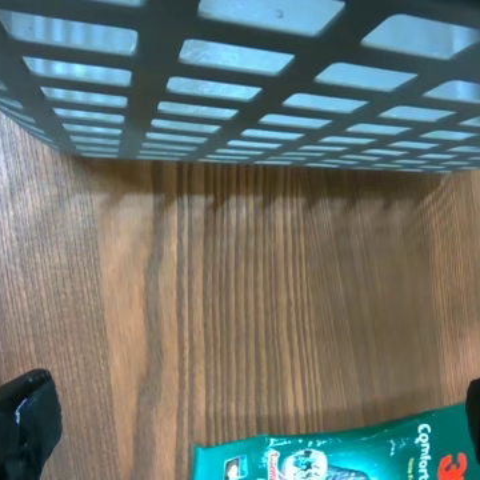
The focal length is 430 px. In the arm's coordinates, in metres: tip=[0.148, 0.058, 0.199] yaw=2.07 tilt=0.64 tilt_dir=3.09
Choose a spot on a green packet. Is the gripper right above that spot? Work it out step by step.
Green packet: pixel (418, 447)
Spot straight below the gripper: (152, 312)
Gap right in the picture ≈ 0.206 m
Gap up in the picture ≈ -0.110 m
Picture right, in the arm's axes = (cos(yaw), sin(yaw)) = (cos(2.07), sin(2.07)) = (-0.479, 0.878)
Picture up, in the arm's axes = (-sin(yaw), cos(yaw)) = (-0.878, -0.479)
Move = gap right × picture right + gap up × picture up = 0.206 × (-0.479, 0.878) + (-0.110) × (-0.878, -0.479) = (-0.002, 0.234) m
New position = tip + move = (0.148, 0.058) + (-0.002, 0.234) = (0.146, 0.292) m
Distance to move = √((-0.002)² + 0.234²) = 0.234 m
Lined up (within 0.02 m)? 0.234 ≥ 0.02, so no
